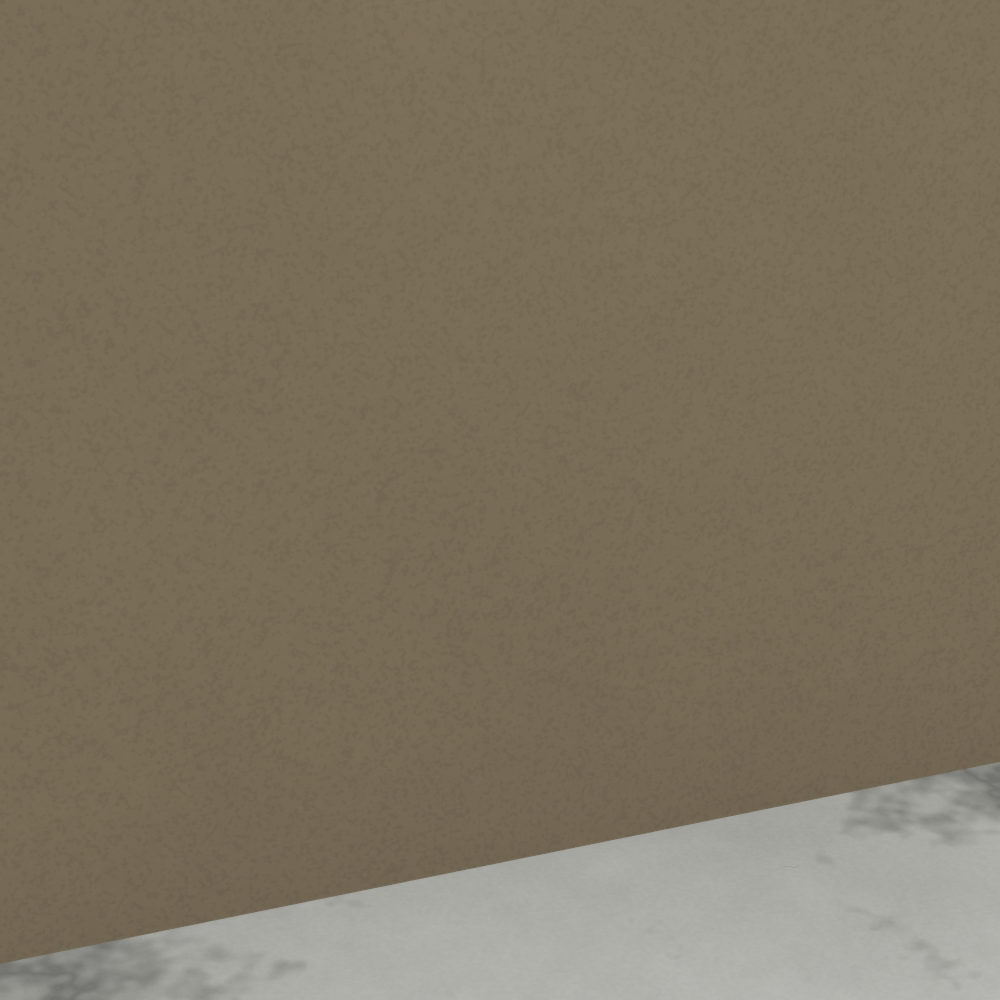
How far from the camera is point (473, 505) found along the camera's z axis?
338 mm

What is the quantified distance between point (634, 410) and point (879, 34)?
0.07 m

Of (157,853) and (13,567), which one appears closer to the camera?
(13,567)

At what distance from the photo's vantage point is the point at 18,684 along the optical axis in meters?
0.32

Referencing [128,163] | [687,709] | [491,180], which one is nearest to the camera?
[128,163]

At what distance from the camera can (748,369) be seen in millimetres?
347

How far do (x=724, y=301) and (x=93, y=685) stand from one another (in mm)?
109

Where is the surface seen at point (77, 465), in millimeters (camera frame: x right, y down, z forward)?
(-58, -5, 312)

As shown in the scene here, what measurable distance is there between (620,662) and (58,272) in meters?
0.11

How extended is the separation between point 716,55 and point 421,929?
5.41 inches

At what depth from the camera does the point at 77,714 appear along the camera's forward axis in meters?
0.33

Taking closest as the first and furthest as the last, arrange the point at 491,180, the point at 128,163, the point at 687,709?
the point at 128,163 < the point at 491,180 < the point at 687,709

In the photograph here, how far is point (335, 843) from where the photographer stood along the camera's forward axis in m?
0.35

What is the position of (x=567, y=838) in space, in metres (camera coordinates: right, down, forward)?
(0.011, 0.055, 0.366)

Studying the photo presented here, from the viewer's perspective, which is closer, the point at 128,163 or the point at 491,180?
the point at 128,163

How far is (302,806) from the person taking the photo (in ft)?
1.13

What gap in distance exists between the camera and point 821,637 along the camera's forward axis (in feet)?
1.22

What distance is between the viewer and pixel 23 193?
29.6 centimetres

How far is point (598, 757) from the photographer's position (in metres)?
0.36

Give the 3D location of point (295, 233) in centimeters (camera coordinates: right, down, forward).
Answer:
(-2.8, -3.7, 31.2)

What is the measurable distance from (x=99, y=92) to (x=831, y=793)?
6.82 inches

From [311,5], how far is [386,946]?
0.14 metres
